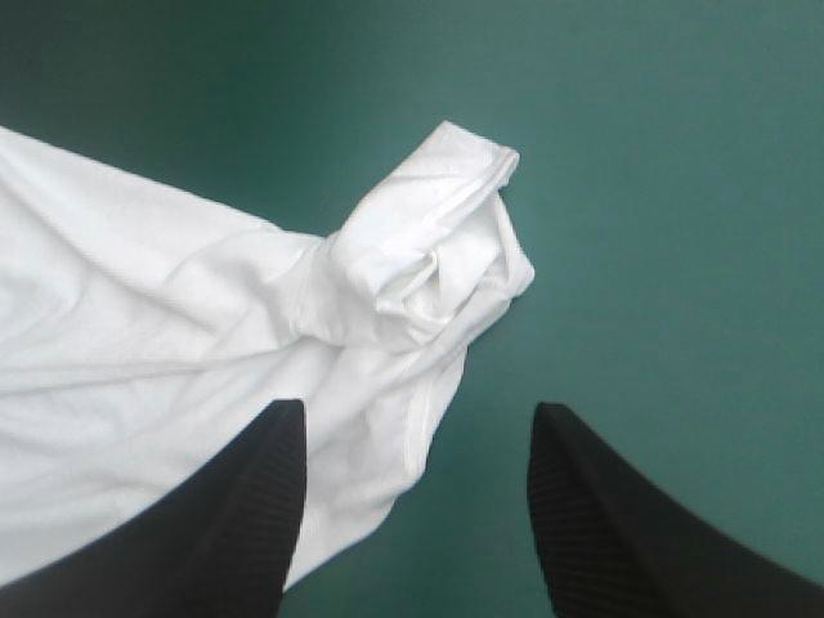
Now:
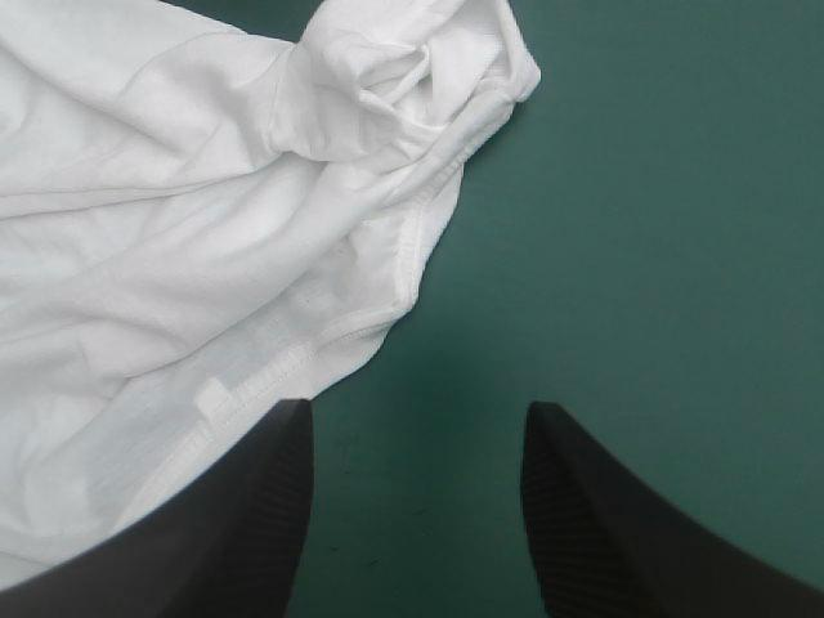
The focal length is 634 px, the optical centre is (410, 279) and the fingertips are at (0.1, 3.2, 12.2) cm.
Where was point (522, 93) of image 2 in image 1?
[518, 290]
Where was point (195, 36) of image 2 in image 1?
[233, 233]
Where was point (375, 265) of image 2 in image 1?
[386, 439]
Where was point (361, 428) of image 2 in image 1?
[372, 588]
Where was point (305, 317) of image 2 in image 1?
[321, 483]
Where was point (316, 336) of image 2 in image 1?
[330, 502]
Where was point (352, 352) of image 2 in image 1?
[363, 518]
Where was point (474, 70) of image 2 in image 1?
[476, 269]
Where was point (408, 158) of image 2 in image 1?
[417, 345]
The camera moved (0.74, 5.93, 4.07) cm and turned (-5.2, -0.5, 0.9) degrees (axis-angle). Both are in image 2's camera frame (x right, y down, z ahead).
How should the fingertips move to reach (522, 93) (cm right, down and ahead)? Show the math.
Same point in image 1: (518, 290)
Lens distortion: small
Corrected for the turn = (518, 290) rotated by (5.2, 0.5, -0.9) degrees = (524, 231)
Disparity in y = 231 - 93 = 138 px
Pixels from centre = 231 - 279 = -48 px
Depth = (focal length × move down - pixels from centre × move ahead) / disparity = (634 × 5.93 - (-48) × 4.07) / 138 = (3759.62 - (-195.36)) / 138 = 3954.98 / 138 = 28.7 cm
Right of the camera = (x - centre x) × depth / focal length = (522 - 410) × 28.7 / 634 = 5.1 cm
Down from the camera = (y - centre y) × depth / focal length = (93 - 279) × 28.7 / 634 = -8.4 cm
From the fingertips = (right, down, depth) - fingertips = (5.1, -8.4, 28.7) - (0.1, 3.2, 12.2) = (5.0, -11.6, 16.5) cm
Between the fingers? no
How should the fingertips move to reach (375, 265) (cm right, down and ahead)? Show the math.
Same point in image 1: (386, 439)
Lens distortion: small
Corrected for the turn = (386, 439) rotated by (5.2, 0.5, -0.9) degrees = (394, 379)
Disparity in y = 379 - 265 = 114 px
Pixels from centre = 379 - 279 = 100 px
Depth = (focal length × move down - pixels from centre × move ahead) / disparity = (634 × 5.93 - 100 × 4.07) / 114 = (3759.62 - 407) / 114 = 3352.62 / 114 = 29.4 cm
Right of the camera = (x - centre x) × depth / focal length = (375 - 410) × 29.4 / 634 = -1.6 cm
Down from the camera = (y - centre y) × depth / focal length = (265 - 279) × 29.4 / 634 = -0.6 cm
From the fingertips = (right, down, depth) - fingertips = (-1.6, -0.6, 29.4) - (0.1, 3.2, 12.2) = (-1.7, -3.8, 17.2) cm
Between the fingers? no
